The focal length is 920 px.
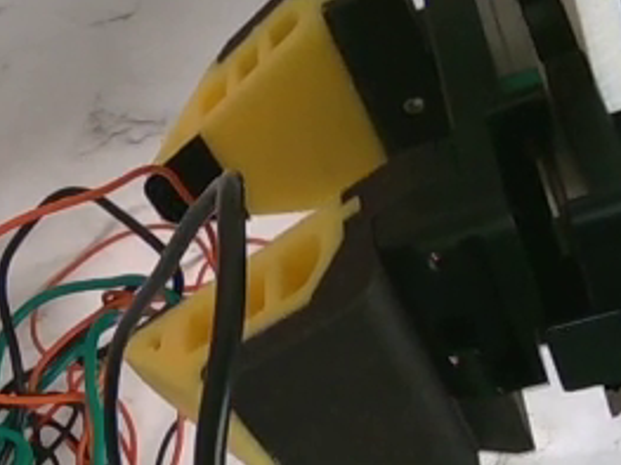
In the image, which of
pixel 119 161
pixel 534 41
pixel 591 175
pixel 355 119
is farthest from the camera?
pixel 119 161

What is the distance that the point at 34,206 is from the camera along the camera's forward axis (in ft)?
0.940

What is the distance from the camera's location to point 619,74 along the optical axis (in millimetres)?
149

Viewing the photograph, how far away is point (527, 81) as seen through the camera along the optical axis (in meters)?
0.153

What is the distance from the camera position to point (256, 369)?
0.497ft

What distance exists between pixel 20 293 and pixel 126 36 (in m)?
0.097

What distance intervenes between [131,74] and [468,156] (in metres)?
0.192

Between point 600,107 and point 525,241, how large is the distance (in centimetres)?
2.3

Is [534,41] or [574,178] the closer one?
[574,178]

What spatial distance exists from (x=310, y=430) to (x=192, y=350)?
0.026m

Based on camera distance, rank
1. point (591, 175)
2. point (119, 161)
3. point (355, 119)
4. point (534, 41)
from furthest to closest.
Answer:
point (119, 161) → point (355, 119) → point (534, 41) → point (591, 175)

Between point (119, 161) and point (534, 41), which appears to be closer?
point (534, 41)

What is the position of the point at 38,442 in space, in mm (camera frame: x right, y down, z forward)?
(-82, 64, 268)

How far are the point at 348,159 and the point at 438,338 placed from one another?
74 mm

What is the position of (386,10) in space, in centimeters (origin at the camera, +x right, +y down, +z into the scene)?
(1.5, -4.5, 19.4)

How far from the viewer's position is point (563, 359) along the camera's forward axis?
0.151 meters

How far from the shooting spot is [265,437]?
0.543ft

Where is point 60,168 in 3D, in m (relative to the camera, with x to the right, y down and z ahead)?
(-0.081, -0.021, 0.293)

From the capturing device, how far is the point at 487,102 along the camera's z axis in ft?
0.501

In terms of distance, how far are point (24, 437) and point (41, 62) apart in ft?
0.398

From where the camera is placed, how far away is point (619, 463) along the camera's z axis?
1.294ft

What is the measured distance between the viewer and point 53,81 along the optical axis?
0.976 ft
